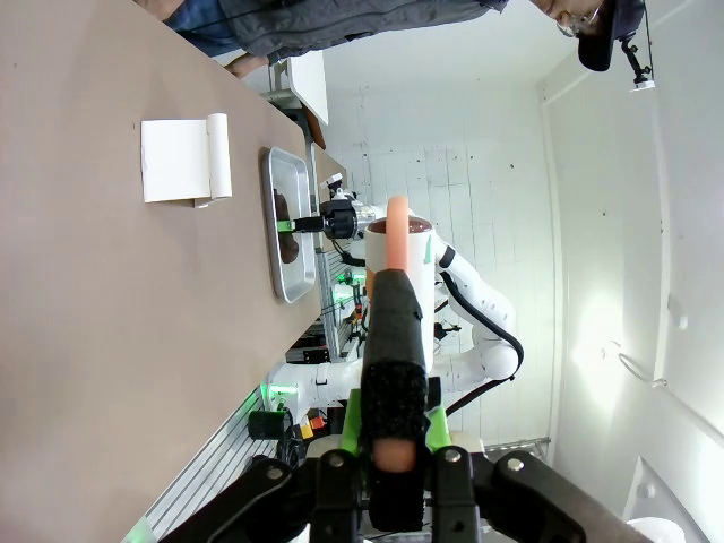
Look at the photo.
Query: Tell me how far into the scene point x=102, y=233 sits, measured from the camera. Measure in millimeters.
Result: 359
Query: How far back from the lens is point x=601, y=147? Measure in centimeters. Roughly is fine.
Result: 261
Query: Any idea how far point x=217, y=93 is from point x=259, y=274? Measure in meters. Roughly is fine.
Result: 0.36
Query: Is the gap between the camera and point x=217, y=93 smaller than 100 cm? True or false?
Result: true
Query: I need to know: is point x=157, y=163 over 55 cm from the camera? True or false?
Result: false
